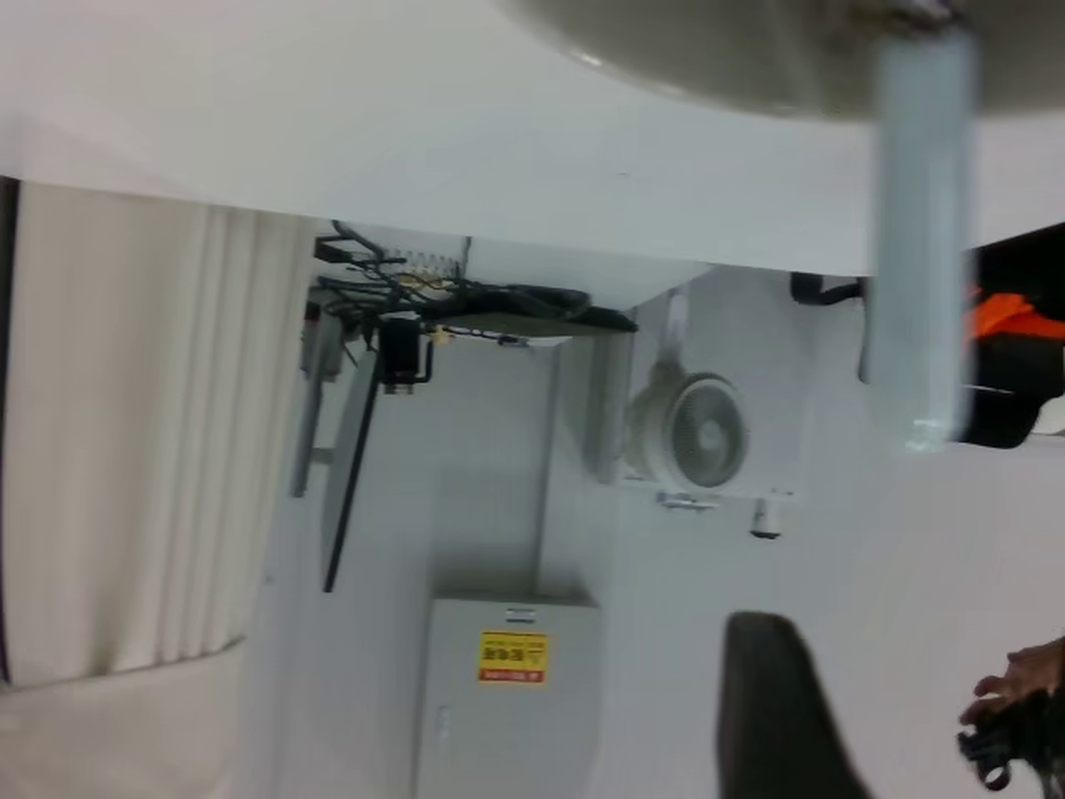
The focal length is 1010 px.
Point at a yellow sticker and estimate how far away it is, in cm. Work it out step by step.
Pixel: (511, 655)
Endpoints: (478, 657), (546, 657)
Span in the image = 546 - 478 = 68 px
Real span ≈ 16.1 cm
Depth = focal length * real span / span in the image = 1010 * 16.1 / 68 = 239.1 cm
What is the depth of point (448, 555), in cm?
232.6
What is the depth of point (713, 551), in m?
2.500
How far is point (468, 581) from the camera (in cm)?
233.7
